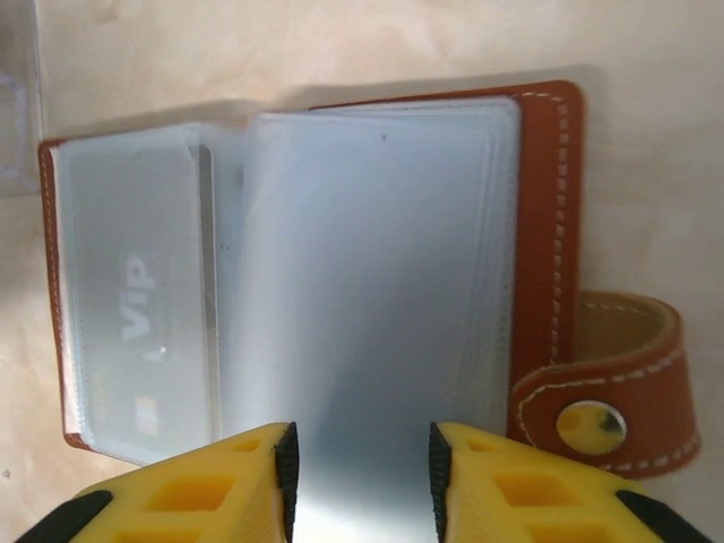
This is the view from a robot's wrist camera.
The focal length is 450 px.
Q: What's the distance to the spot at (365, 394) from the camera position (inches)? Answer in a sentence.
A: In camera coordinates, the spot at (365, 394) has a depth of 3.9 inches.
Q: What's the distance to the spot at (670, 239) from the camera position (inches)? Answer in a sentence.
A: In camera coordinates, the spot at (670, 239) has a depth of 3.3 inches.
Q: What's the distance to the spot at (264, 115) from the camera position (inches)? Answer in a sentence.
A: In camera coordinates, the spot at (264, 115) has a depth of 4.2 inches.
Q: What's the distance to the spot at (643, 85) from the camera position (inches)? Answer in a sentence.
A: In camera coordinates, the spot at (643, 85) has a depth of 3.3 inches.
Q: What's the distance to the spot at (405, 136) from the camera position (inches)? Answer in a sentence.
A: In camera coordinates, the spot at (405, 136) has a depth of 3.6 inches.
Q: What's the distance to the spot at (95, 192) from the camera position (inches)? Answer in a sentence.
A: In camera coordinates, the spot at (95, 192) has a depth of 5.0 inches.
